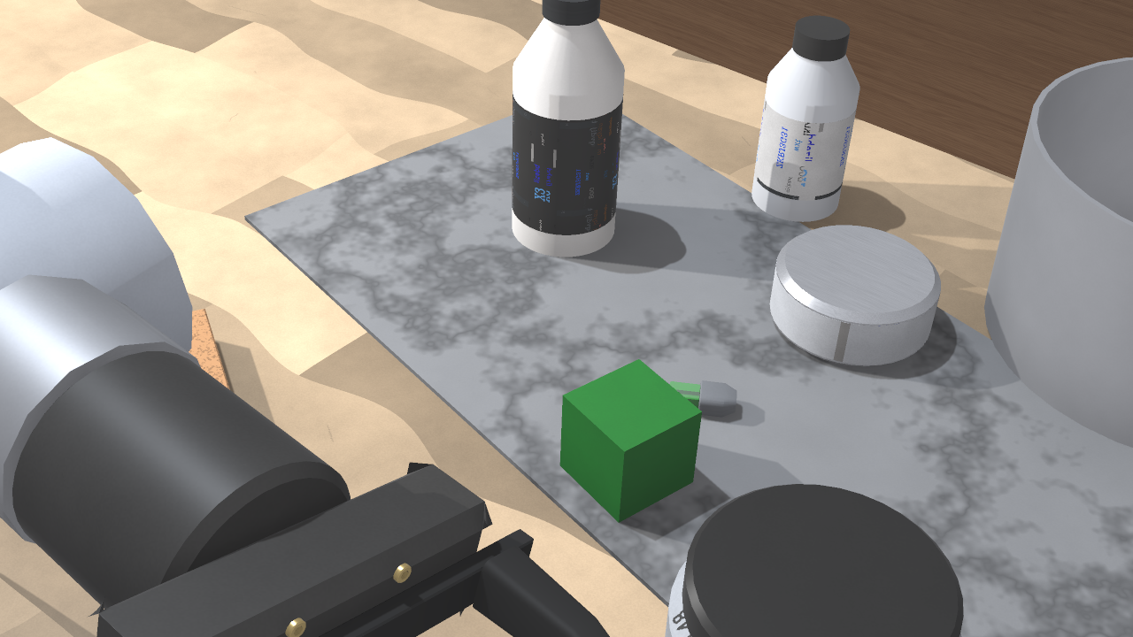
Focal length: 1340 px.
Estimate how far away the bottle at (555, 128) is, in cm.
72.0
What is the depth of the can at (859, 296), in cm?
67.4
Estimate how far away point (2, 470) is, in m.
0.34
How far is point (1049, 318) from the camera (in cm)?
64.7
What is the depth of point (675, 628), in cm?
39.9
